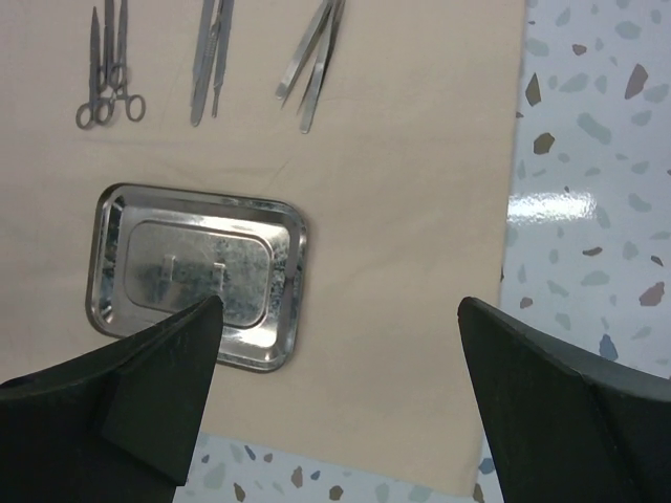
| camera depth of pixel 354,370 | 37.7 cm |
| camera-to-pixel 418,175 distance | 36.2 cm |
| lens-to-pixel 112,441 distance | 7.9 cm |
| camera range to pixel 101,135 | 45.2 cm |
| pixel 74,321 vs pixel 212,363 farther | pixel 74,321 |
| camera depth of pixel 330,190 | 38.2 cm |
